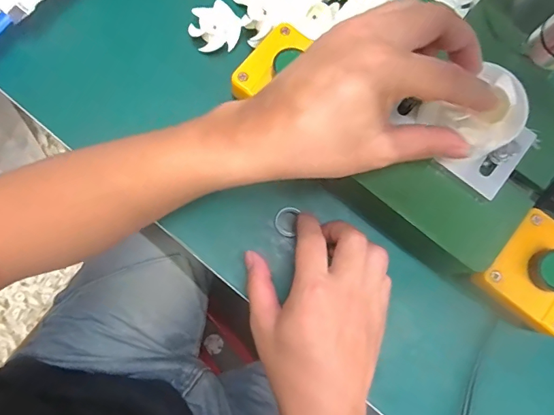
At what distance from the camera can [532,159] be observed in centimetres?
31.8

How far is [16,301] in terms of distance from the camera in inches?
33.82

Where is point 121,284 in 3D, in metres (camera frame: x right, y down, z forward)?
(-0.183, 0.091, 0.499)

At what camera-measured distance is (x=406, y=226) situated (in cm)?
35.5

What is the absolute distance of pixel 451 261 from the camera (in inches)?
13.69

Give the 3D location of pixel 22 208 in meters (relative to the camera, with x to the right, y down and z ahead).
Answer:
(-0.168, 0.001, 0.276)

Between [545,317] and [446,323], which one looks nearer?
[545,317]

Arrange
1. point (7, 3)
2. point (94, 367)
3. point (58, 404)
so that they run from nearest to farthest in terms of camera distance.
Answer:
point (7, 3) < point (58, 404) < point (94, 367)

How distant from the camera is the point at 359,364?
28.0cm

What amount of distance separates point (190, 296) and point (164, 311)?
0.124ft

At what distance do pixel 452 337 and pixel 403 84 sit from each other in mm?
224

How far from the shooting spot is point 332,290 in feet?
0.943

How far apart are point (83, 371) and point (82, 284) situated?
101mm

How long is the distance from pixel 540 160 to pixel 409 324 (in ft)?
0.519

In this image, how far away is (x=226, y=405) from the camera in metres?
0.481

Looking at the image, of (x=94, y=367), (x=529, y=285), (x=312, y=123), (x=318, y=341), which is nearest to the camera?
(x=312, y=123)

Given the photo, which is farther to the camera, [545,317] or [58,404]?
[58,404]

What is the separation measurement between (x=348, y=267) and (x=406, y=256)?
84mm

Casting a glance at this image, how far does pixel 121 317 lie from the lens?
49.3 cm

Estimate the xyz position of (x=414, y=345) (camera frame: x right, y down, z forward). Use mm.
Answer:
(110, 111, 351)

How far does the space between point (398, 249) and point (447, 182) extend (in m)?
0.077

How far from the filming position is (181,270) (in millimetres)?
532

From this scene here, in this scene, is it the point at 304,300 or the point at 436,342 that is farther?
the point at 436,342
